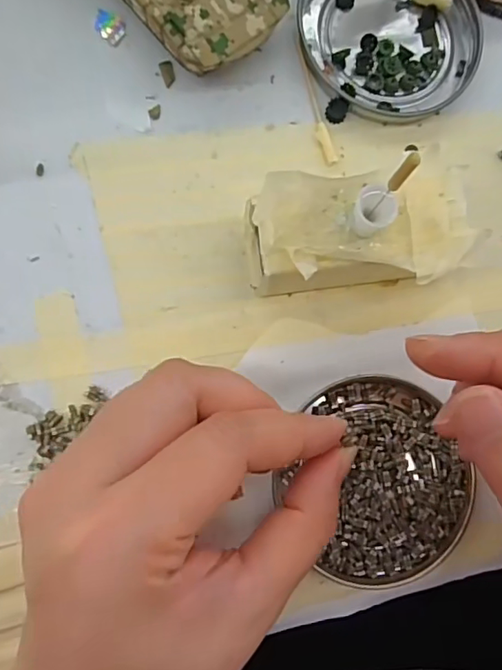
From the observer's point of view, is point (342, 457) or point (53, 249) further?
point (53, 249)

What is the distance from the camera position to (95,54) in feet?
0.775

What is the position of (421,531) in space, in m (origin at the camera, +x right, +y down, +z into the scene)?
(0.068, 0.078, 0.202)

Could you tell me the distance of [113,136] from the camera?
23.0cm

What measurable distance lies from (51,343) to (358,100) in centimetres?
15.9

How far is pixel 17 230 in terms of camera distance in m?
0.224

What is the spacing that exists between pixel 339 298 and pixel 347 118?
0.258 ft

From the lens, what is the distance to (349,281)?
221 millimetres

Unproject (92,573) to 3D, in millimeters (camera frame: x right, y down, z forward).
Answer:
(-34, 53, 123)

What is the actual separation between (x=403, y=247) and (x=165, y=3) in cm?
12.6

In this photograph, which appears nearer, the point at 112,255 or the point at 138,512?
the point at 138,512

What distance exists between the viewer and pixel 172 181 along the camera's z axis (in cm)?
22.7

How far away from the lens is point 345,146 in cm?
23.3

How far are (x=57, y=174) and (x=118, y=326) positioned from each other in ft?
0.211

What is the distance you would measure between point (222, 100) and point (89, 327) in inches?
4.25

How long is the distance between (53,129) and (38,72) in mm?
24

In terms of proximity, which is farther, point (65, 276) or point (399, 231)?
point (65, 276)

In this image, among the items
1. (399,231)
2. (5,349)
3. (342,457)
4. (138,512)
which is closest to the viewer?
(138,512)

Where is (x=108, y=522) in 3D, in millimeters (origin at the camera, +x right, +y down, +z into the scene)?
(-32, 43, 126)

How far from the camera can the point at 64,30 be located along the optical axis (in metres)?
0.239

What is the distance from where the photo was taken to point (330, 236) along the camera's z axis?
19.2cm

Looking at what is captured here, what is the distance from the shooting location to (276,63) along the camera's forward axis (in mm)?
236

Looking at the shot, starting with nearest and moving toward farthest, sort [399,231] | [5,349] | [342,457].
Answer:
[342,457]
[399,231]
[5,349]
